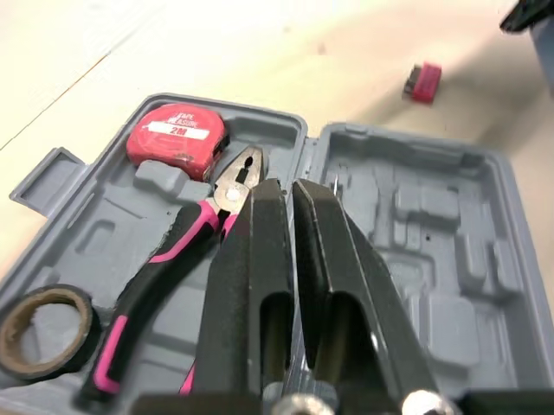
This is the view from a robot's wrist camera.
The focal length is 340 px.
Measured from the camera, the small red block at 423,82 is 296 mm away.
Seen from the camera, the spot at pixel 149,304 lies at a depth of 152 mm.
Checking the spot at pixel 487,192 against the spot at pixel 5,318, the farther from the camera turns out to be the spot at pixel 487,192.
Given the spot at pixel 327,189 and the spot at pixel 524,298, the farther one from the lens is the spot at pixel 524,298.
The camera's distance to the spot at pixel 145,129 comes out to 214 mm.
The vector from the spot at pixel 145,129 to the spot at pixel 524,298 has a length of 226 mm.
The range from the camera to the spot at pixel 266,393 is 60 mm.
The 3D distance between the small red block at 423,82 and the spot at pixel 327,189 comes to 262 mm.
